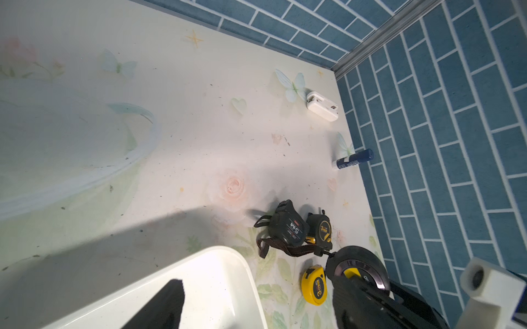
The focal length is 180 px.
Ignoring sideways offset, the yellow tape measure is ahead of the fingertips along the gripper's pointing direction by 17 cm.
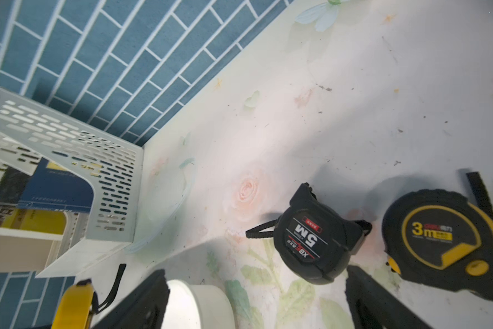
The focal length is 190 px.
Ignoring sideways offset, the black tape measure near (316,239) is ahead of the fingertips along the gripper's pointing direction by 6 cm.
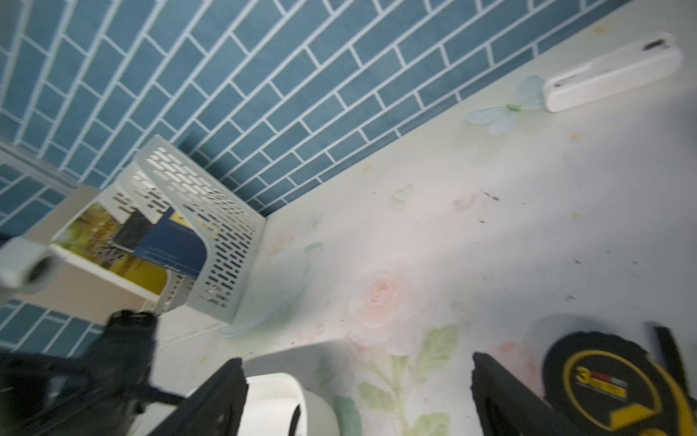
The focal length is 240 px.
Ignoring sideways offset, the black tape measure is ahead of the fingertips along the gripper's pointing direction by 2 cm.
